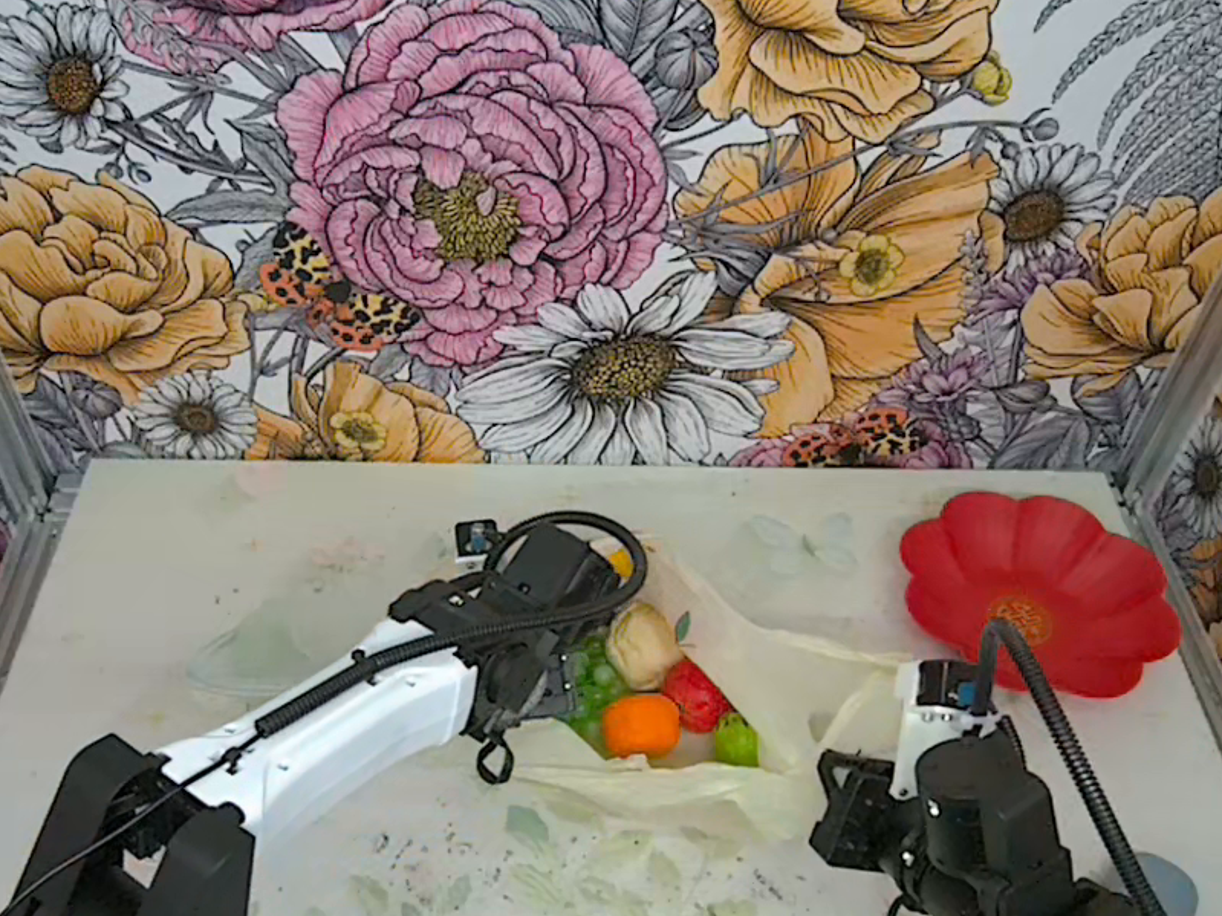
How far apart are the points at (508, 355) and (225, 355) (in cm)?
28.4
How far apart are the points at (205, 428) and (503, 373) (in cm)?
32.7
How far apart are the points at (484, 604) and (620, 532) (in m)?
0.16
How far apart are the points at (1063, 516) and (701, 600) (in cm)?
46.1
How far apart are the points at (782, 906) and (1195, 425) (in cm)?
68.2
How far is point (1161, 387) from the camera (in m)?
1.20
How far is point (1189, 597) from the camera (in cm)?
120.3
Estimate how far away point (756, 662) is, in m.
0.93
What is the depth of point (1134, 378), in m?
1.19
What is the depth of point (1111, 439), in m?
1.26
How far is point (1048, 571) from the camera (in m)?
1.16
